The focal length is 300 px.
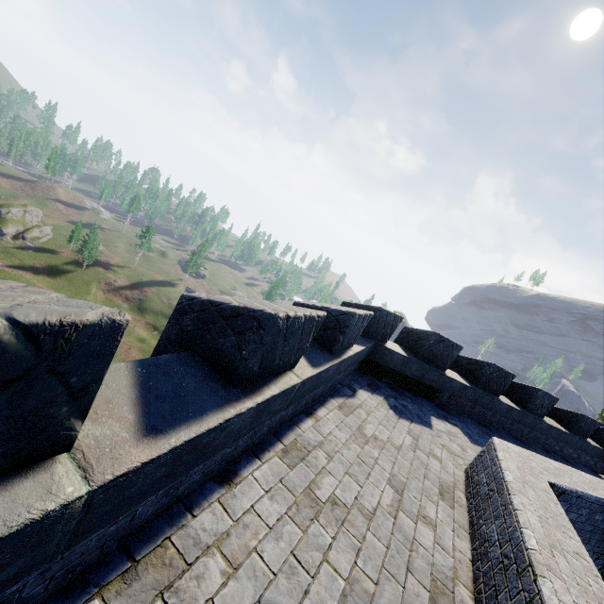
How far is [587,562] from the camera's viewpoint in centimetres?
378

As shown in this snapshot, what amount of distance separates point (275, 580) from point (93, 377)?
254cm

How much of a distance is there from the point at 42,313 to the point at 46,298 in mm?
455

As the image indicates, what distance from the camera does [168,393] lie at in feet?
8.40

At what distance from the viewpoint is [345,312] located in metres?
5.56

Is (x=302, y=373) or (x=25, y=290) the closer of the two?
(x=25, y=290)

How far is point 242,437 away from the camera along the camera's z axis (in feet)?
10.8

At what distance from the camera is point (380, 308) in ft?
26.6

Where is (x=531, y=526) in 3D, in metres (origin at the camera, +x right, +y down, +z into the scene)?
(2.95, 2.87, 3.87)

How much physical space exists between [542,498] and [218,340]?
5.73 metres

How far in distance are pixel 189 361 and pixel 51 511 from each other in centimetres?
169

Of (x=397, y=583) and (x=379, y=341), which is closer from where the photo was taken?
(x=397, y=583)

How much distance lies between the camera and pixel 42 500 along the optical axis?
4.83ft

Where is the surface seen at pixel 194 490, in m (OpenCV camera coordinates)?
(-1.09, 1.91, 3.06)

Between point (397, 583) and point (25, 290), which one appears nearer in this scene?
point (25, 290)

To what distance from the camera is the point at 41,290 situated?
1876 millimetres

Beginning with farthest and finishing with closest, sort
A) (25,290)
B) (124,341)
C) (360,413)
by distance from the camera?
(124,341) > (360,413) > (25,290)

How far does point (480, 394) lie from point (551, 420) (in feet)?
19.1

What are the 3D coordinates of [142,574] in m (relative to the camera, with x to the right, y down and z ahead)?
(-1.21, 2.07, 2.29)

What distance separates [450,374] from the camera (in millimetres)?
10336

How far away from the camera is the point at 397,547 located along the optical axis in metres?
3.79

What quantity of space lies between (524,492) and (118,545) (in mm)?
5542

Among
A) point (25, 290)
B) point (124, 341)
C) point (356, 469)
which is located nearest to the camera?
point (25, 290)
